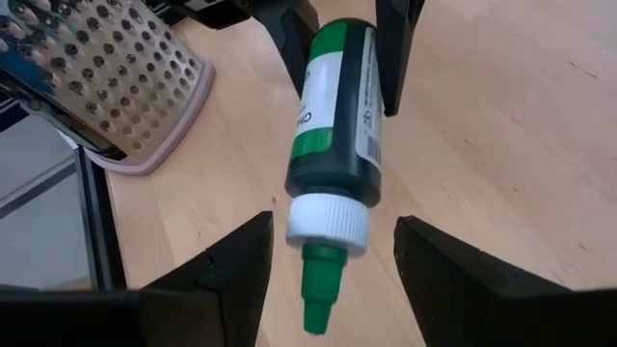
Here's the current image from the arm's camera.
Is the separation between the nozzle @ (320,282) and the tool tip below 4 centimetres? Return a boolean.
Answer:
True
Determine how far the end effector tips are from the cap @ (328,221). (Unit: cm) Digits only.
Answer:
1.6
